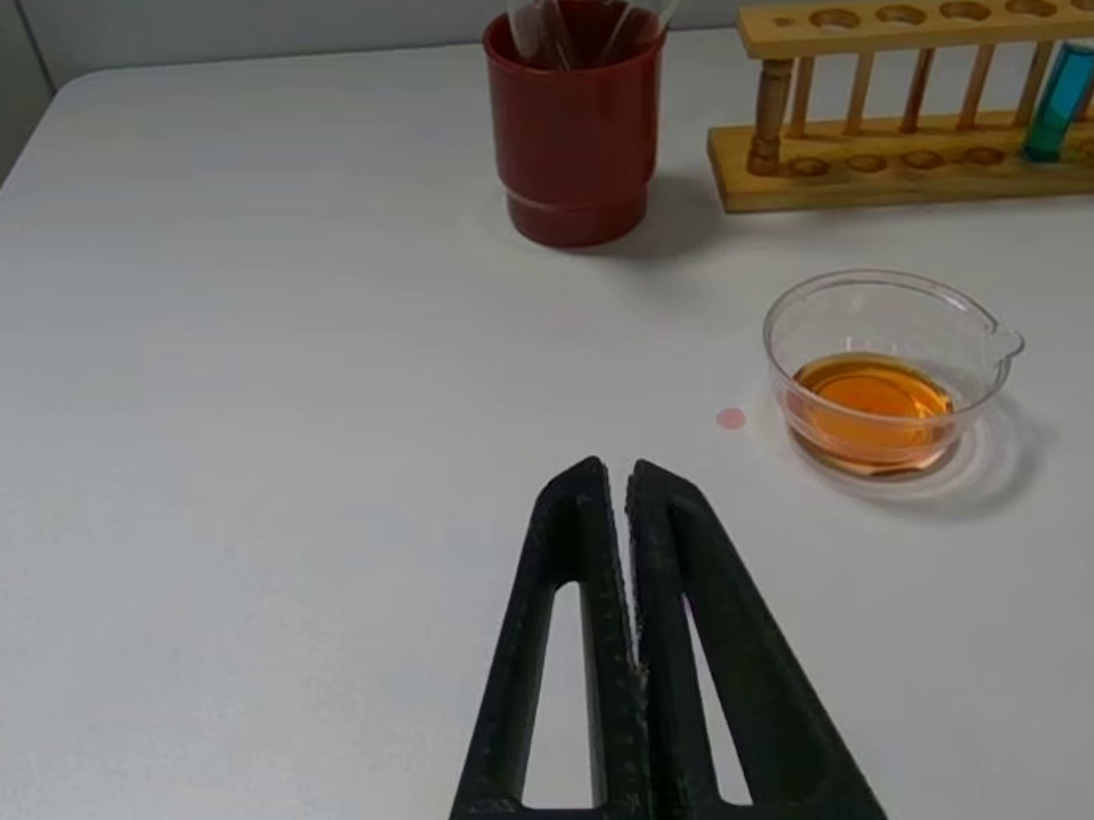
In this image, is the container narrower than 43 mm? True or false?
False
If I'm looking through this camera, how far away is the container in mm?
419
